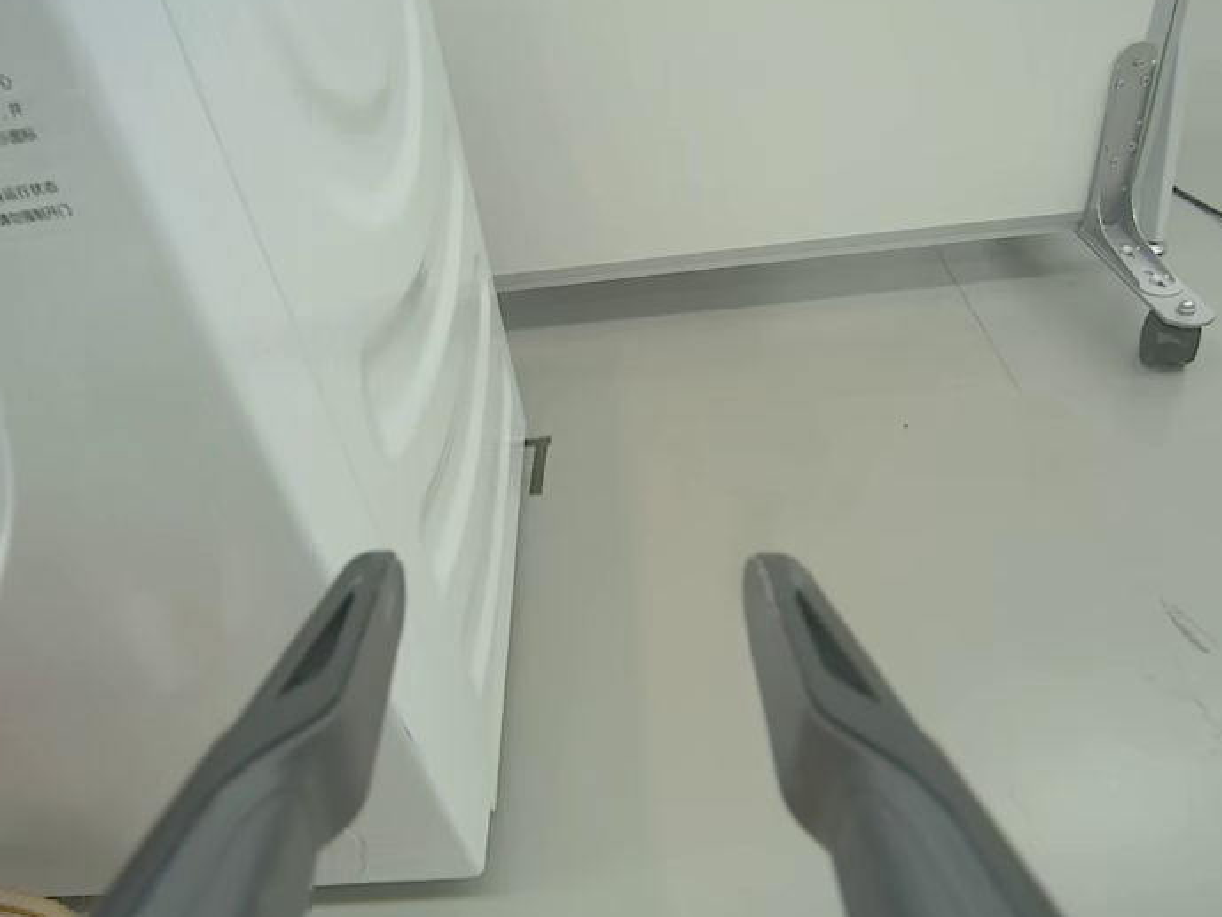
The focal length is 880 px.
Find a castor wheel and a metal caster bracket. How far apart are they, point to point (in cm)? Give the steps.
Castor wheel: pixel (1166, 343), depth ≈ 75.0 cm
Metal caster bracket: pixel (1111, 219), depth ≈ 84.2 cm
Offset across the image ≈ 14.5 cm
Depth offset = 84.2 − 75.0 = 9.2 cm
Total distance = √(offset across the image² + depth offset²) = √(14.5² + 9.2²) = 17.2 cm
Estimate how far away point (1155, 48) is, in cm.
74.3
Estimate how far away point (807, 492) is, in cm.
74.0
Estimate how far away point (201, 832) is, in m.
0.071
